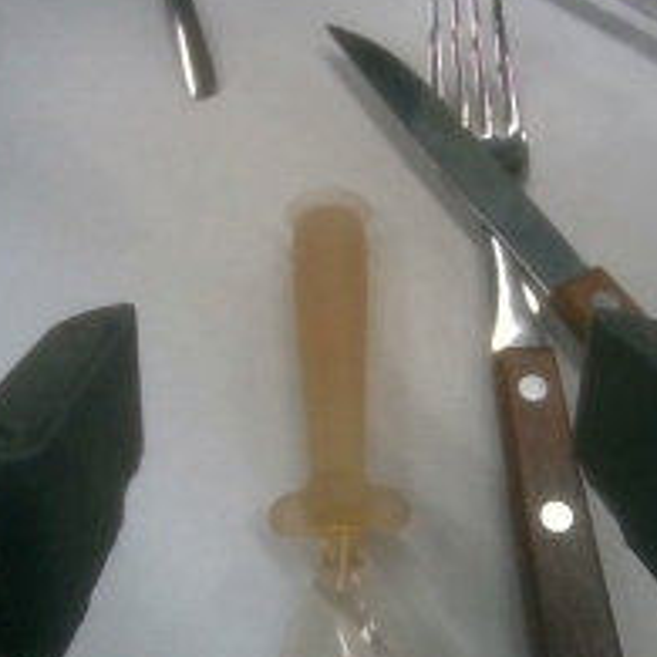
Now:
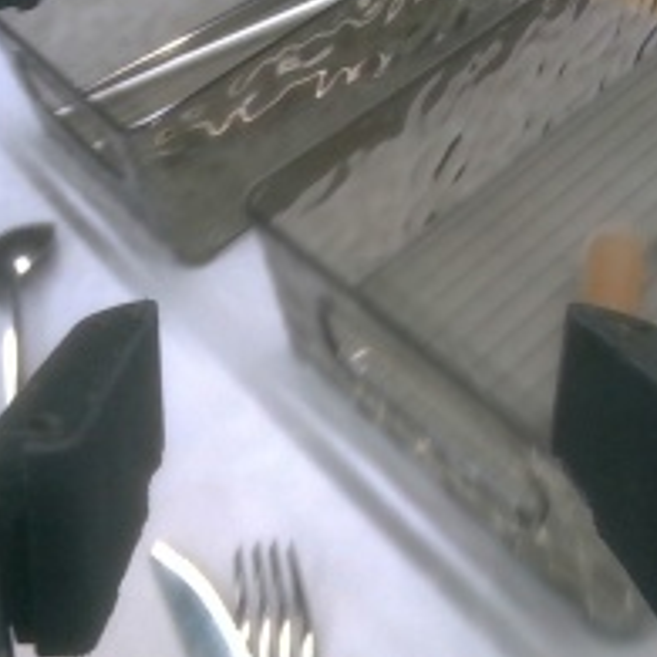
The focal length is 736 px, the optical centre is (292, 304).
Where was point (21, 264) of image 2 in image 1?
out of view
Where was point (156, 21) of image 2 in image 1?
out of view
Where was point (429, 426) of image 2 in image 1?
out of view
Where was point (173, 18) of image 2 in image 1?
out of view
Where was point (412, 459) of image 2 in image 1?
out of view
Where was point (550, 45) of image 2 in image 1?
out of view
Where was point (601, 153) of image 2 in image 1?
out of view
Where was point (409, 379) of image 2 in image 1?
out of view
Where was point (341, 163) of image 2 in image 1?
out of view
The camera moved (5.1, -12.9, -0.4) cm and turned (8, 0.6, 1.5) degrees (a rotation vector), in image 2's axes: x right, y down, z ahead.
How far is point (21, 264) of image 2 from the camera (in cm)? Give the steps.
Same point in image 1: out of view, so can't triangulate
Estimated depth ≈ 32.6 cm
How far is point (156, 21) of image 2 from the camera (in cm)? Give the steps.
Same point in image 1: out of view, so can't triangulate
Estimated depth ≈ 40.1 cm
